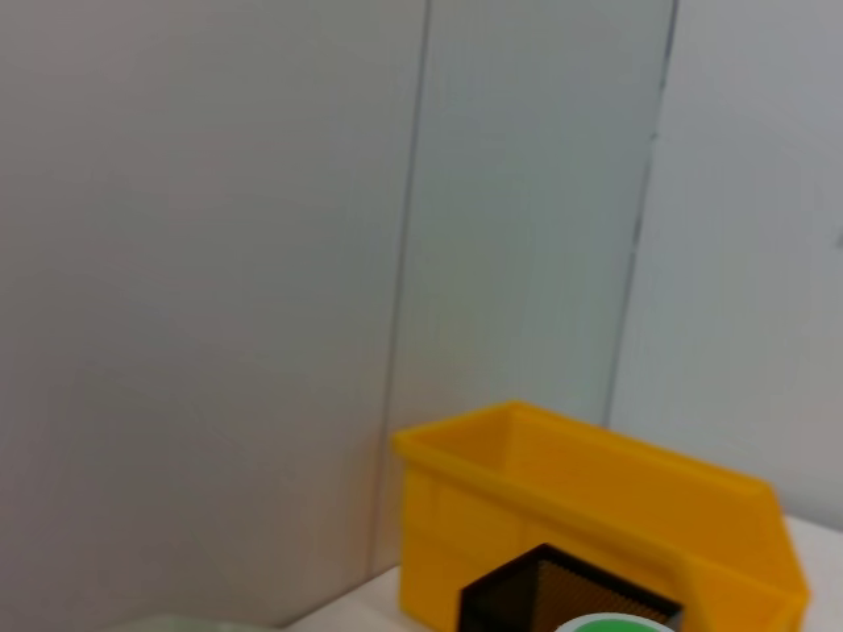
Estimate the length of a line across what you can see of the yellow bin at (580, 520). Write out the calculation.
True size: about 22.3 cm
Opposite edges: (405, 517), (781, 517)
Size in pixels = 781 - 405 = 376 px
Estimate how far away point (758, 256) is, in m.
0.778
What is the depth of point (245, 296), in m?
0.406
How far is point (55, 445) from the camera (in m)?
0.340
